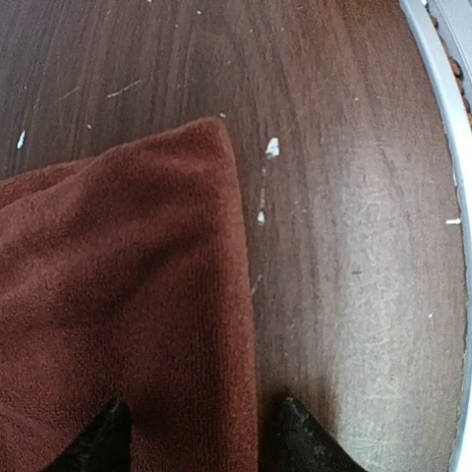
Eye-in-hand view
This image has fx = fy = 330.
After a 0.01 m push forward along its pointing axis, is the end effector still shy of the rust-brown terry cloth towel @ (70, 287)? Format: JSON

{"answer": true}

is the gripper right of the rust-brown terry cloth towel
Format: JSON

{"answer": true}

